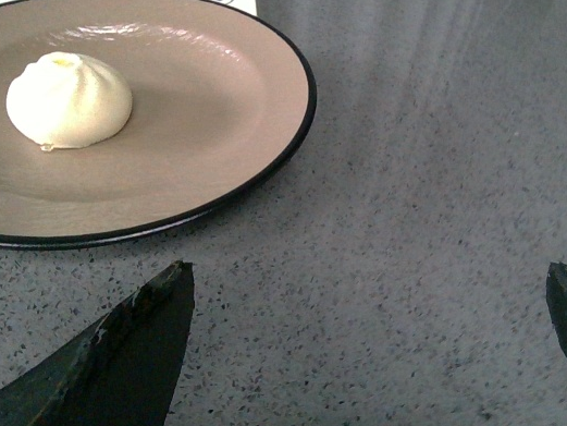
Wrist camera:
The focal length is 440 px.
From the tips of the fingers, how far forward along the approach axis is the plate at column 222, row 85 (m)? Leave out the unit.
0.202

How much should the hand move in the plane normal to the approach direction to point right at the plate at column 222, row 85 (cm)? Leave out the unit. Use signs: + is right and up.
(-7.7, -2.1)

